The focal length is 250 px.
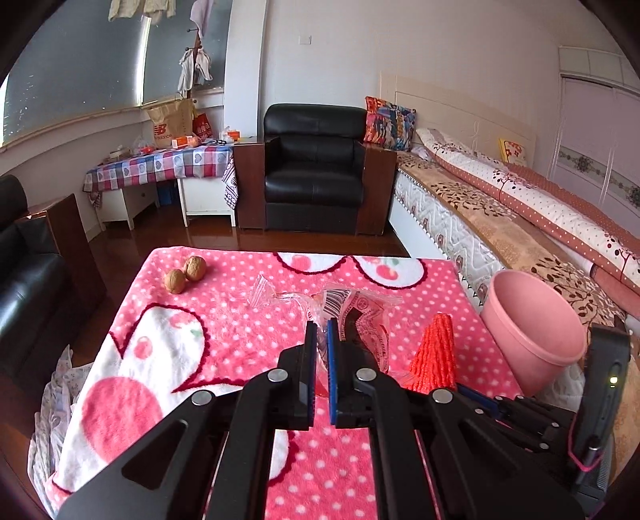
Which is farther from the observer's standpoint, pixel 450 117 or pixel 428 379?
pixel 450 117

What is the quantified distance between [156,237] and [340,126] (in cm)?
148.7

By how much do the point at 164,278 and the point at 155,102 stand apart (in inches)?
89.50

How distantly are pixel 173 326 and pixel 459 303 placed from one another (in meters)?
0.390

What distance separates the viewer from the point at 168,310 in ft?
0.904

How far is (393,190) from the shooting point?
54.55 inches

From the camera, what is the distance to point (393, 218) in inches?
54.98

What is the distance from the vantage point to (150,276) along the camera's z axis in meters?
0.308

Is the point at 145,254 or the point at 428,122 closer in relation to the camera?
the point at 145,254

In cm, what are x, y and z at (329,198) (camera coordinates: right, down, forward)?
(4.4, -36.0, 133.6)

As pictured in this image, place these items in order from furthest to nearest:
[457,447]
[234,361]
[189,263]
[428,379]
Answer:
1. [189,263]
2. [234,361]
3. [428,379]
4. [457,447]

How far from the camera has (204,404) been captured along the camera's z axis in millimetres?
60

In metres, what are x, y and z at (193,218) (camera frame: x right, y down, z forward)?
(-0.918, -0.327, 1.591)

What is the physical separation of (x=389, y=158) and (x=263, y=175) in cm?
70.0

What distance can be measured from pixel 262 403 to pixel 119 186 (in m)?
1.886

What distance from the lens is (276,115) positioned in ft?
5.104

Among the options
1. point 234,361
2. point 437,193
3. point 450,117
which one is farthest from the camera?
point 450,117

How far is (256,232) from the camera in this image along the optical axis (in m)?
1.483

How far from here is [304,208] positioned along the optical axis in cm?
138.0

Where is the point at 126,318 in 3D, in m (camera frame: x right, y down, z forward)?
(-0.256, 0.072, 0.244)

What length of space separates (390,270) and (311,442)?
275mm

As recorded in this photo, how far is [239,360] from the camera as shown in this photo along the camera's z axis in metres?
0.235
